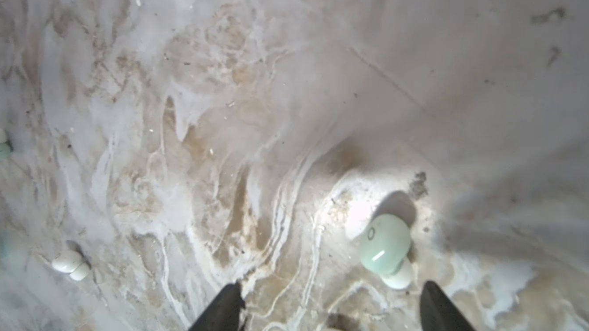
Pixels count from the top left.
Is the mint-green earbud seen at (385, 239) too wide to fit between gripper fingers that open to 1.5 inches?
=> No
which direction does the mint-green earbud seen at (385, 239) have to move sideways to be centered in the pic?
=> Left
